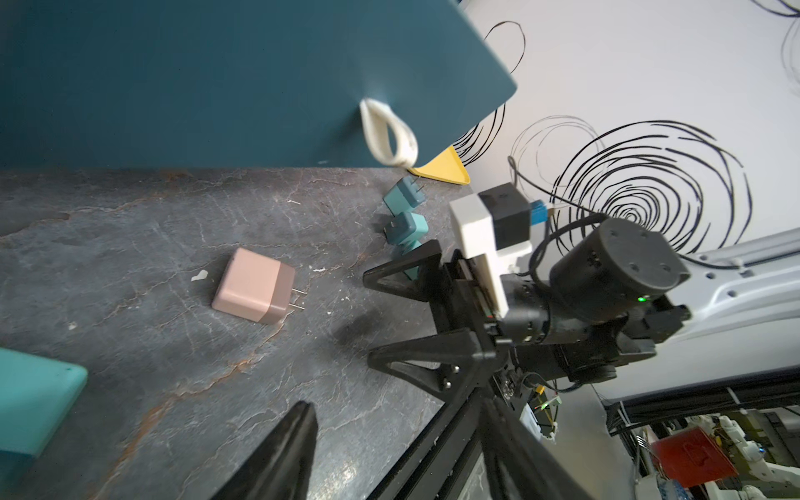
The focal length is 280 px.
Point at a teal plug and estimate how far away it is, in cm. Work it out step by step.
Location: (404, 198)
Edges: (388, 208), (418, 185)
Apparent size = sqrt((418 - 388)^2 + (208 - 185)^2) = 38 px
Physical size ≈ 5.1 cm
Depth = focal length * physical size / apparent size = 280 * 5.1 / 38 = 37.6 cm
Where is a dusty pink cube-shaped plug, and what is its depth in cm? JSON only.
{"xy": [254, 292], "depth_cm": 19.4}
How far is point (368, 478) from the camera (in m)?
0.217
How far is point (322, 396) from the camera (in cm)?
22.1
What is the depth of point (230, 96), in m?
0.081
